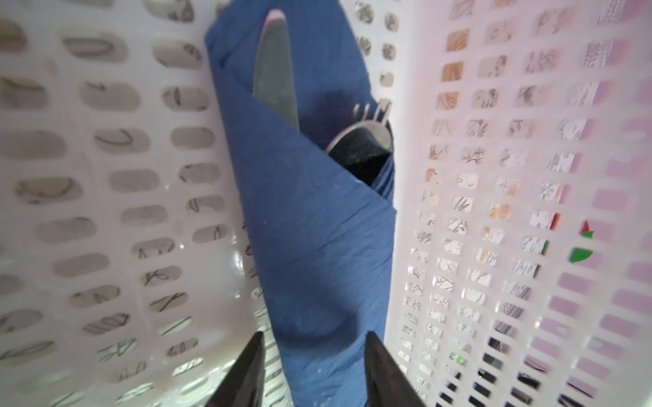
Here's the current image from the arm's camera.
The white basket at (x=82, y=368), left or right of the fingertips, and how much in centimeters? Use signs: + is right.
-7.4
